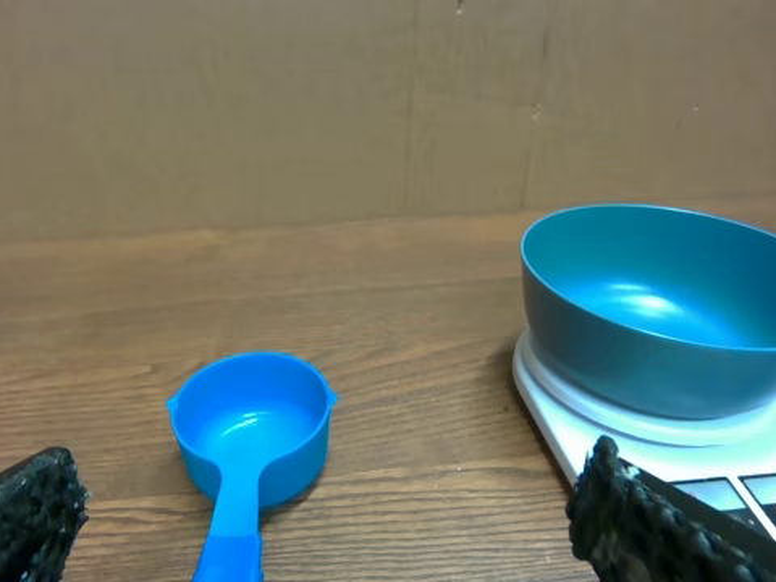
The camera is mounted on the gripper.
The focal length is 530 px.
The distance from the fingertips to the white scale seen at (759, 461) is 29.7cm.
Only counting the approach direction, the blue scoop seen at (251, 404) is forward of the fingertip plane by 19.5cm.
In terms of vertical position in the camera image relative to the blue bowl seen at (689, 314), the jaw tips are further down.
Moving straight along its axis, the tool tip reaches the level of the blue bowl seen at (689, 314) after 24.2cm.
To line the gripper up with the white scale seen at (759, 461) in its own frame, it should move 22.6cm to the right and 13.2cm down.
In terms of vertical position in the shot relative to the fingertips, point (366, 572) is further down.
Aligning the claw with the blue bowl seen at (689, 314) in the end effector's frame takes 24.0cm to the right and 9.8cm down.
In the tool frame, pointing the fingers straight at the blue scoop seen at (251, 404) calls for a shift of 5.4cm to the left and 13.7cm down.
